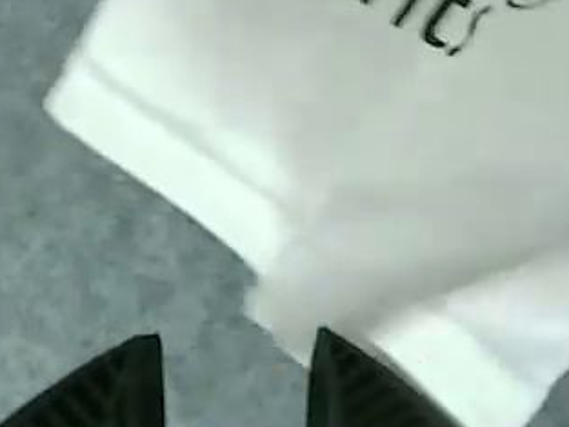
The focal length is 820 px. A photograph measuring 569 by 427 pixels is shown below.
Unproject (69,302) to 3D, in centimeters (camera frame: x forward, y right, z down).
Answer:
(23.4, -6.2, 2.6)

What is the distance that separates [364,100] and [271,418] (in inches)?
3.51

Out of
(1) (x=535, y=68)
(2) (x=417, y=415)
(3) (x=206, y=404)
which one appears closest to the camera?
(2) (x=417, y=415)

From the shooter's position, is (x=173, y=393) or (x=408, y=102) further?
(x=173, y=393)

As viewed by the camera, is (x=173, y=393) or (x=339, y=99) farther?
(x=173, y=393)

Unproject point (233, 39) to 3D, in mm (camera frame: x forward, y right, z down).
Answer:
(190, -12, -40)

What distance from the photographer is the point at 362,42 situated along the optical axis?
18.3 cm

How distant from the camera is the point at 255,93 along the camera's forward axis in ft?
0.627

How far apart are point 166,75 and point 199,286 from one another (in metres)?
0.058

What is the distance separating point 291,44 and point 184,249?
0.209 feet

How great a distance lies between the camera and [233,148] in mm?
196

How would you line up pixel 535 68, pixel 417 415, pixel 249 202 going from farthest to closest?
pixel 249 202, pixel 535 68, pixel 417 415

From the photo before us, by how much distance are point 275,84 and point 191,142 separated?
2.6cm

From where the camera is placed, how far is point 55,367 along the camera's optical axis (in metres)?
0.241

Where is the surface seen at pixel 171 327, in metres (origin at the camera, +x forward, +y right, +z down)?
(0.224, -0.031, 0.032)

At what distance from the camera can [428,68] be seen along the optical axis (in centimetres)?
18.0

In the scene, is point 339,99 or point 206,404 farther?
point 206,404

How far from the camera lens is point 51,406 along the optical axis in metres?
0.110

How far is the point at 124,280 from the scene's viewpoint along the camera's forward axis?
226 millimetres

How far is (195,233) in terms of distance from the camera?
0.215 m

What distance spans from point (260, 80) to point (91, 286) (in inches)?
3.23

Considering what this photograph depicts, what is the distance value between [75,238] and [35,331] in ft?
0.111

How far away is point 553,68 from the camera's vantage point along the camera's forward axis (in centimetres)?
17.2
